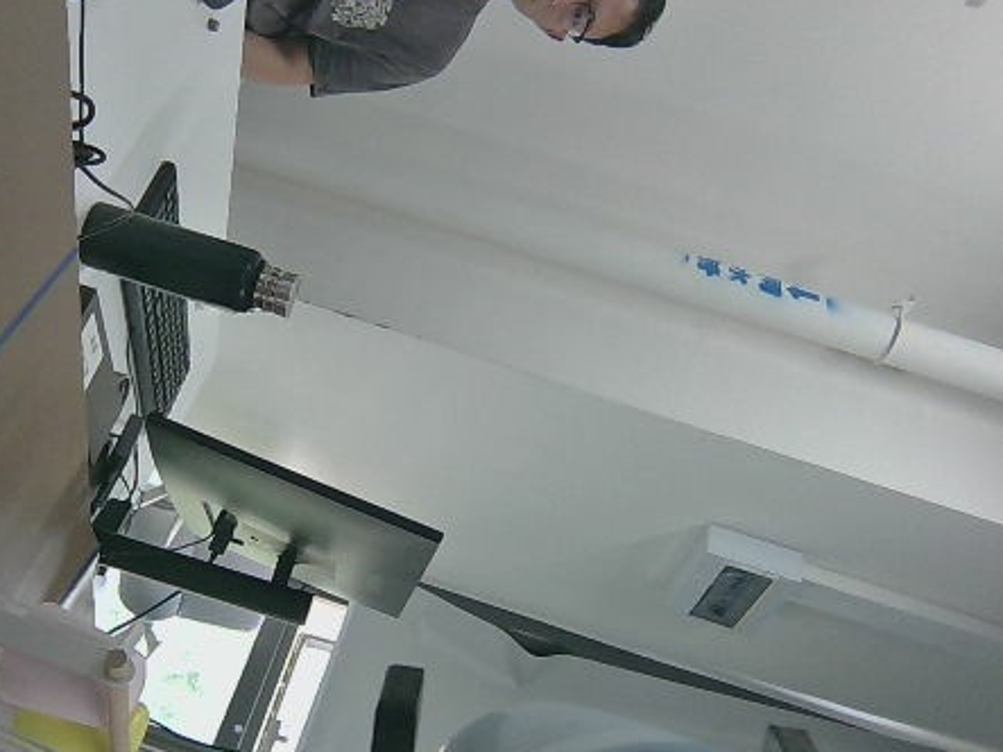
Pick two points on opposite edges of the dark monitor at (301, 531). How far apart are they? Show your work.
True size: about 31.4 cm
Opposite edges: (158, 472), (417, 580)
Apparent size = sqrt((417 - 158)^2 + (580 - 472)^2) = 281 px
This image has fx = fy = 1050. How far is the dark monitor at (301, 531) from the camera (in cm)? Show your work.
Distance = focal length * true size / apparent size = 1050 * 31.4 / 281 = 117.3 cm
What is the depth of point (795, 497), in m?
2.466
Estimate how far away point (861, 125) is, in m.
2.507
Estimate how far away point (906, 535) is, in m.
2.449
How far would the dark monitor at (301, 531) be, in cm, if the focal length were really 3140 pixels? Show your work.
Distance = focal length * true size / apparent size = 3140 * 31.4 / 281 = 350.9 cm
